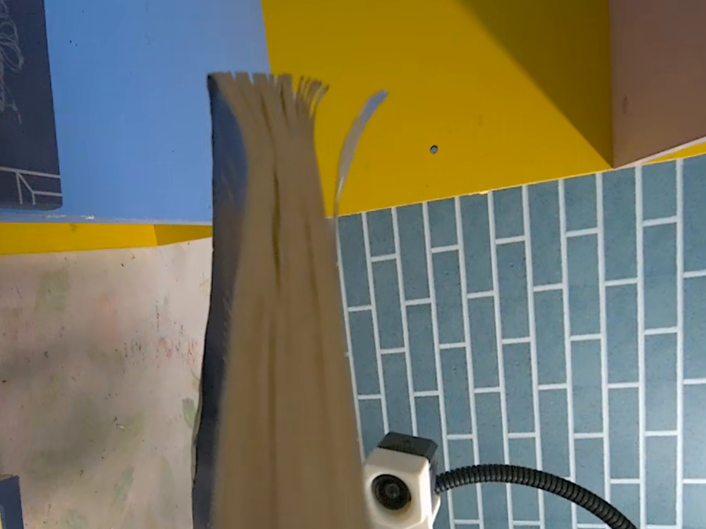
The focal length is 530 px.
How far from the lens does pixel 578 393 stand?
28.68 inches

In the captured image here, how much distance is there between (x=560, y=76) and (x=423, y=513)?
322 millimetres

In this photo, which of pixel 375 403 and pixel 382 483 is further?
pixel 375 403

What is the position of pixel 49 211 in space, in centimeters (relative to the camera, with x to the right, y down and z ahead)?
(-10.2, -1.6, 16.9)

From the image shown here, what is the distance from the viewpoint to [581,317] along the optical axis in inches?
28.38

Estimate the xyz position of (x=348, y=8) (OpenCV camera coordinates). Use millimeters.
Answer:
(-9, -183, 454)

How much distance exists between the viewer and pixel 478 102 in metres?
0.442

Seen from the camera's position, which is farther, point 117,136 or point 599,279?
point 599,279

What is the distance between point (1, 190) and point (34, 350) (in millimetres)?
237

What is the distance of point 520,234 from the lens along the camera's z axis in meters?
0.726

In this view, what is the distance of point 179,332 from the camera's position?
534 millimetres

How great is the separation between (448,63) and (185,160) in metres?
0.238

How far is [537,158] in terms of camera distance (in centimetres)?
44.0

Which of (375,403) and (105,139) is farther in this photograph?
(375,403)

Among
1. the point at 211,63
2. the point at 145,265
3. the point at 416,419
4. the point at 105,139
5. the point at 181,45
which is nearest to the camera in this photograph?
the point at 105,139

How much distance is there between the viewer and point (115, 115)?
230 millimetres

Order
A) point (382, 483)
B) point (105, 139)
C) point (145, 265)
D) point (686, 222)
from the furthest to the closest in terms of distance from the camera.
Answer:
point (686, 222)
point (145, 265)
point (382, 483)
point (105, 139)

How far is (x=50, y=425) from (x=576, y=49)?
0.451m

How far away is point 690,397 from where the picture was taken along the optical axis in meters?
0.706

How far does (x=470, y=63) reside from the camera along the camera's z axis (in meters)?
0.441

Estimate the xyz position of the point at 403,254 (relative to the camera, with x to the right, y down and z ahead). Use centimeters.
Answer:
(6.3, -0.5, 75.2)

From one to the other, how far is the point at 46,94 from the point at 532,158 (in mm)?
359

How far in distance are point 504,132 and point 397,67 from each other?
95 mm
